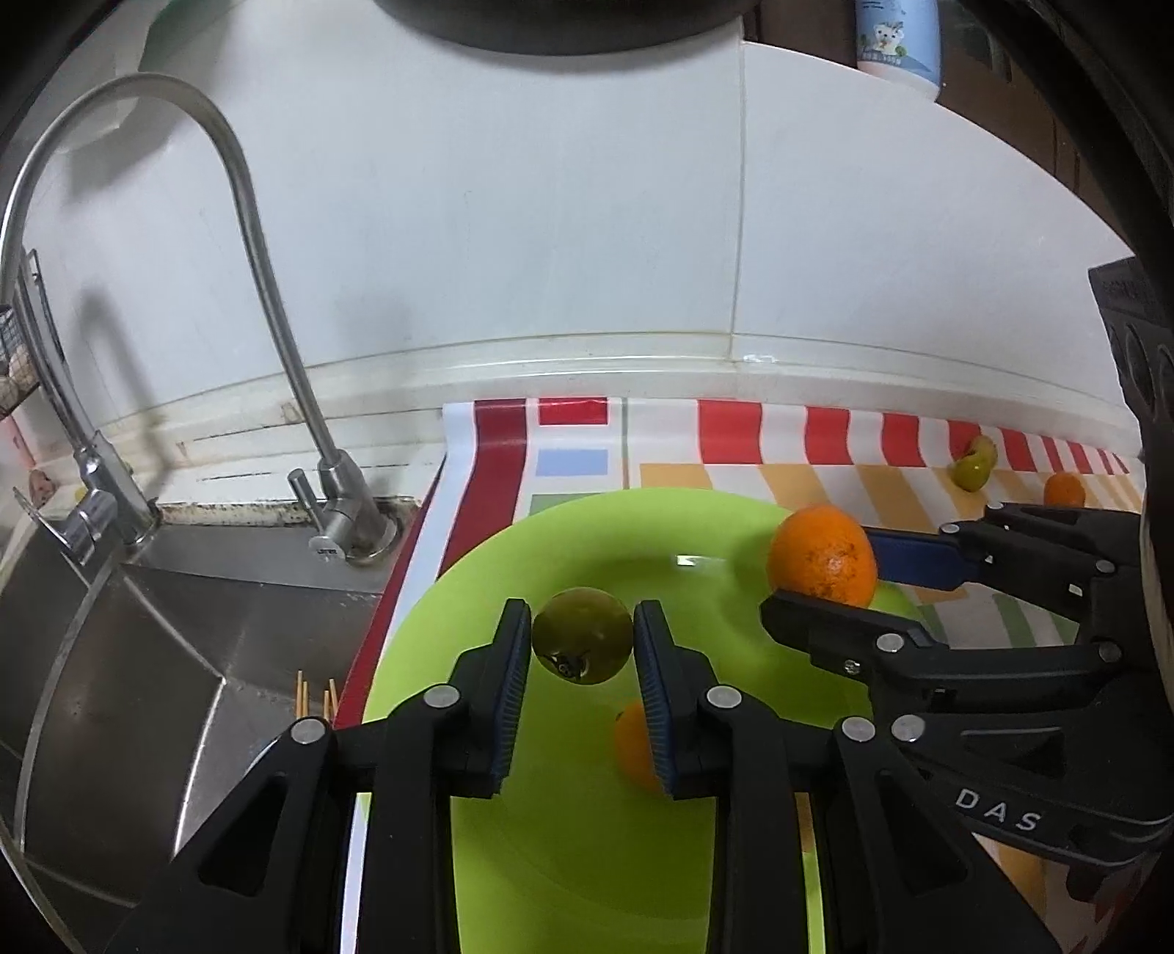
How wide is the dark green fruit at [580, 634] from the gripper's point of view?
[A] 2 inches [B] 1 inch
Answer:
B
Which of the tap at [365, 534] and the large orange at [821, 555] is the camera farther from?
[A] the large orange [B] the tap
Answer:
B
How far does the dark green fruit at [580, 634] lie from the point of view of this shot?
[A] 4 inches [B] 2 inches
Answer:
A
